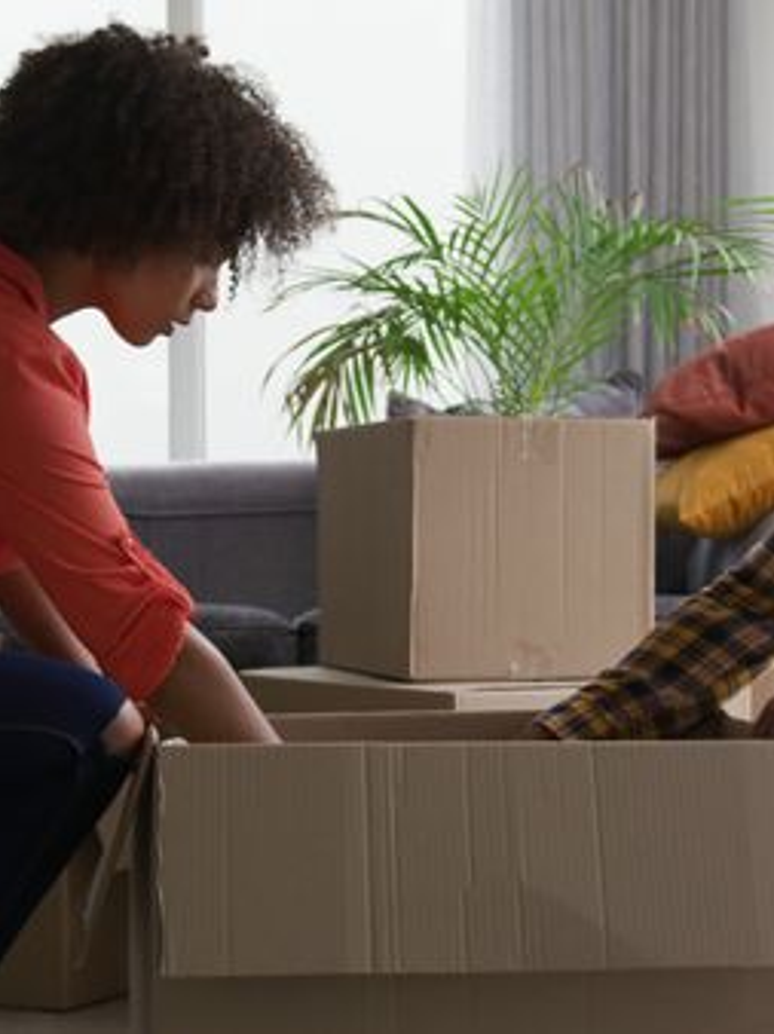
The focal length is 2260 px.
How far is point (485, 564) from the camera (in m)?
2.44
